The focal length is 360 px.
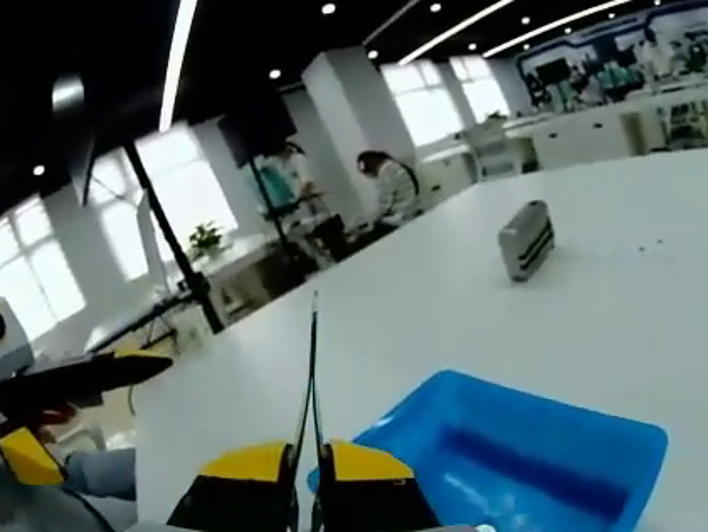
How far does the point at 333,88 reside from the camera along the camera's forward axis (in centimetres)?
388.4

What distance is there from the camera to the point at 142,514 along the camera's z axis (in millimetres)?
231

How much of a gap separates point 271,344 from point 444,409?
0.372m

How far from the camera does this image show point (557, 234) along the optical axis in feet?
1.614

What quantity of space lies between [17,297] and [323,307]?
458.6 cm

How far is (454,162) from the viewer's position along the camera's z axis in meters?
3.142

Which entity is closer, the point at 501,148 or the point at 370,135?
the point at 501,148

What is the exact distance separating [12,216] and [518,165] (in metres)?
5.494

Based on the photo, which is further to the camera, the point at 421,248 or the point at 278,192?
the point at 278,192

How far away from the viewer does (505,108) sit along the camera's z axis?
589.9 cm

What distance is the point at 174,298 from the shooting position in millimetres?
730

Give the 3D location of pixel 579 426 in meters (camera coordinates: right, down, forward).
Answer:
(0.121, 0.081, 0.144)

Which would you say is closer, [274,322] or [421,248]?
[274,322]

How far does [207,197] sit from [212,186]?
0.577 feet

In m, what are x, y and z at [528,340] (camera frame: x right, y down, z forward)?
(0.168, 0.069, 0.304)

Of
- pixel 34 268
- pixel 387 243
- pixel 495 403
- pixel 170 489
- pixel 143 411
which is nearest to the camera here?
pixel 495 403

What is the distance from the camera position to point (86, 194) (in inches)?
32.11

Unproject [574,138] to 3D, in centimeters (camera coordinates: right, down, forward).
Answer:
(158.8, -87.9, 204.6)

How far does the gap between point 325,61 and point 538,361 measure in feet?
14.091

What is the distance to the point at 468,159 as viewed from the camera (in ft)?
9.782

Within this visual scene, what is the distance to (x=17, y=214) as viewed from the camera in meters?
2.853

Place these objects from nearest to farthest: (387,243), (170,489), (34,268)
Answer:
(170,489), (387,243), (34,268)

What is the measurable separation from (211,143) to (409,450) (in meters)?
4.796
